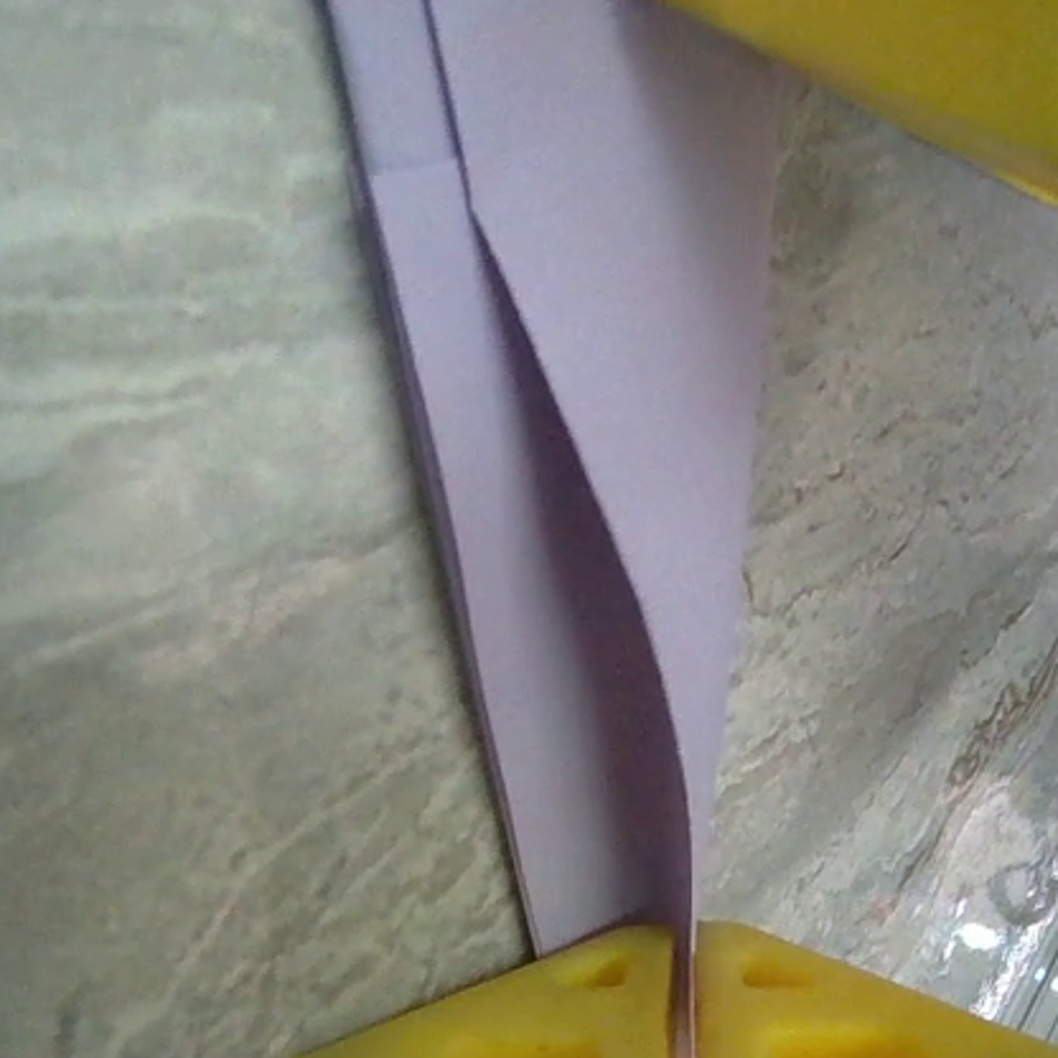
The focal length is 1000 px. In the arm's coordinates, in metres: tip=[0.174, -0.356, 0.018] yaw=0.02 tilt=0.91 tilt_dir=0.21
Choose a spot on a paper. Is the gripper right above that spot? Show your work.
Paper: pixel (563, 146)
Spot straight below the gripper: (625, 952)
Error right in the picture ≈ -0.008 m
Error up in the picture ≈ 0.070 m
Picture right, in the arm's axes = (cos(yaw), sin(yaw)) = (cos(0.02), sin(0.02)) = (1.000, 0.020)
Picture up, in the arm's axes = (-sin(yaw), cos(yaw)) = (-0.020, 1.000)
Move = error right · picture right + error up · picture up = -0.008 · (1.000, 0.020) + 0.070 · (-0.020, 1.000) = (-0.009, 0.070) m
New position = tip + move = (0.174, -0.356) + (-0.009, 0.070) = (0.165, -0.286) m
Length of the move = √((-0.009)² + 0.070²) = 0.071 m
Lined up (within 0.02 m)? 0.071 ≥ 0.02, so no
